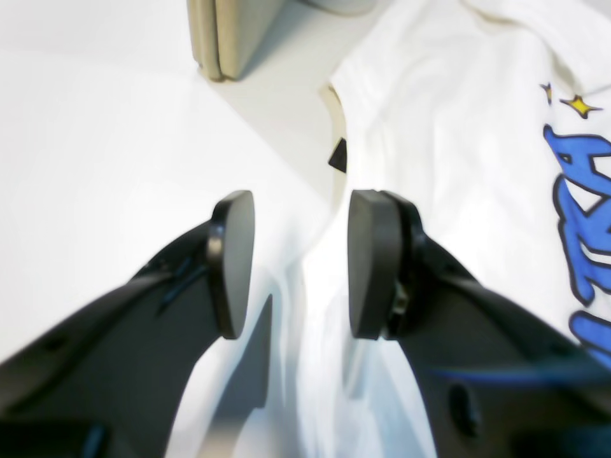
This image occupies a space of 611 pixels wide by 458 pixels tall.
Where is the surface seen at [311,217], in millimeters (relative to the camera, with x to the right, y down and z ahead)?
(3, -6, 185)

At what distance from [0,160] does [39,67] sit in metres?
0.065

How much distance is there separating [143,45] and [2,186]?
0.118m

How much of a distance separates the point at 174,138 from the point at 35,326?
11.5 centimetres

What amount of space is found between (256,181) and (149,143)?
6.5 cm

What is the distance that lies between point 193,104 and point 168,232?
8.7cm

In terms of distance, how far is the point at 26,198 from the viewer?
0.178 m

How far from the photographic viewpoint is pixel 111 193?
0.185 metres

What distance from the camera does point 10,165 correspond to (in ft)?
0.600

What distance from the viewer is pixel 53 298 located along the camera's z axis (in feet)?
0.515

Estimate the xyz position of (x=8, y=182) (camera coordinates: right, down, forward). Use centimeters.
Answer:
(-15.2, -2.4, 18.0)

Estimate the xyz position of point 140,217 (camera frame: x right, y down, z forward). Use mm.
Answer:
(-84, -6, 180)

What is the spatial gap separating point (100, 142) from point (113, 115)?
2.0 centimetres

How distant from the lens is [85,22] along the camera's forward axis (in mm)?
225

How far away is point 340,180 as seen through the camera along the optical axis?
19.3 centimetres

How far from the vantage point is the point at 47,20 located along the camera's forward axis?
22.3cm

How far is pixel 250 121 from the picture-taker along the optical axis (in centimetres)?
21.4

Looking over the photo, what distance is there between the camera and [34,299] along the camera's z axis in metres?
0.156
